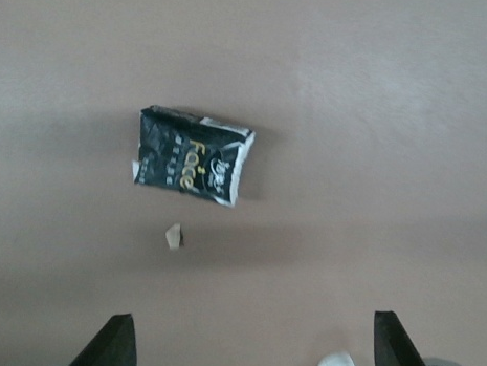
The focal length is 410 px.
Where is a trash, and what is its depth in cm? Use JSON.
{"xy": [190, 154], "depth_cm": 27.0}
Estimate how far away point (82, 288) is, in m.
0.320
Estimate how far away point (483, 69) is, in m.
0.293
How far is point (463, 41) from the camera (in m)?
0.290
